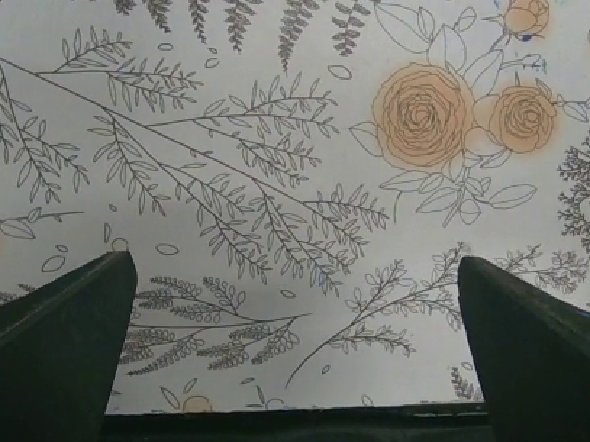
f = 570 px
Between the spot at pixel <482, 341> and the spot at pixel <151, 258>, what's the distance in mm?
122
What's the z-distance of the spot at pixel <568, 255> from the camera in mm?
230
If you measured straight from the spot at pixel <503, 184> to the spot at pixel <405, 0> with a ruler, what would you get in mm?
80
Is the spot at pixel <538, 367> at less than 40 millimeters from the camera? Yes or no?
no
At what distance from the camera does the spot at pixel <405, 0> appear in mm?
207
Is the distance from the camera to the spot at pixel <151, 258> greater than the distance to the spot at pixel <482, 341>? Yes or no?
yes
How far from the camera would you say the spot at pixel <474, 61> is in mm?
213
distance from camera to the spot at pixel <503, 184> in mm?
222
